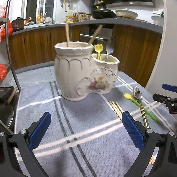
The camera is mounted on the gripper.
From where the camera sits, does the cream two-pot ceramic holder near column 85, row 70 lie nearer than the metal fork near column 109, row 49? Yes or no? Yes
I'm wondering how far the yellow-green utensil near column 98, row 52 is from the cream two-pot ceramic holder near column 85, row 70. Going straight from the cream two-pot ceramic holder near column 85, row 70 to the yellow-green utensil near column 98, row 52 covers 0.110m.
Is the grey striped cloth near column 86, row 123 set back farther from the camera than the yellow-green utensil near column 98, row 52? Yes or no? No
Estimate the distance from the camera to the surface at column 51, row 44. The camera is separated from the surface at column 51, row 44 by 1.305m.
